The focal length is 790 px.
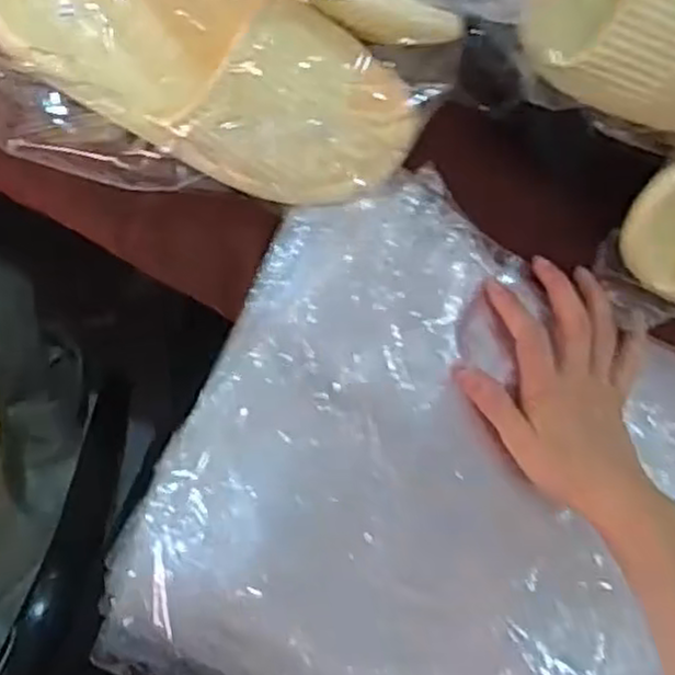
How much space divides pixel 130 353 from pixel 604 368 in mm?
568

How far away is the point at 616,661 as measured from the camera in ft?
1.86

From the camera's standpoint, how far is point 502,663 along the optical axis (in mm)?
528

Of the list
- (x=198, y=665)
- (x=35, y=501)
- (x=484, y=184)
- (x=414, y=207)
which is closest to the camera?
(x=198, y=665)

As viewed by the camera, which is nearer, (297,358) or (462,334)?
(297,358)

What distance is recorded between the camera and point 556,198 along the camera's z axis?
573 mm

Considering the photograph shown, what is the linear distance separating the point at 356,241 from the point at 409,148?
65 mm

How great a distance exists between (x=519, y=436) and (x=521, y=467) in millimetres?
21

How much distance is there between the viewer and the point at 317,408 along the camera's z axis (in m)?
0.50

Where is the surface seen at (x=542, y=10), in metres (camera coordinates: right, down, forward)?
(0.109, -0.181, 0.458)

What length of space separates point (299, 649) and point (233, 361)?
17.6cm

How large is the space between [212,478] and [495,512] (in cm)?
19.5

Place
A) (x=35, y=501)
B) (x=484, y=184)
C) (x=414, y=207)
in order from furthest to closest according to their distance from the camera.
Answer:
1. (x=35, y=501)
2. (x=484, y=184)
3. (x=414, y=207)

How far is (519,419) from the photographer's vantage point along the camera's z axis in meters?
0.55

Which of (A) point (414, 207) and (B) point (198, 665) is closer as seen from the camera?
(B) point (198, 665)

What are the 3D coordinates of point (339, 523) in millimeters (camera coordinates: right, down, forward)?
(-3, 115, 508)

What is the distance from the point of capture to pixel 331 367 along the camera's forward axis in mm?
507

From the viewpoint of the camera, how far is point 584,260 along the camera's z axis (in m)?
0.59

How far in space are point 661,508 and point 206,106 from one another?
358mm

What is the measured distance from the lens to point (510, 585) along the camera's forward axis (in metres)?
0.55

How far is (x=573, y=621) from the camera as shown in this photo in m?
0.57

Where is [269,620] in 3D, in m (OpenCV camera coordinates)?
(-0.044, 0.168, 0.482)

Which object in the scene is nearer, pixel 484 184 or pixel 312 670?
pixel 312 670
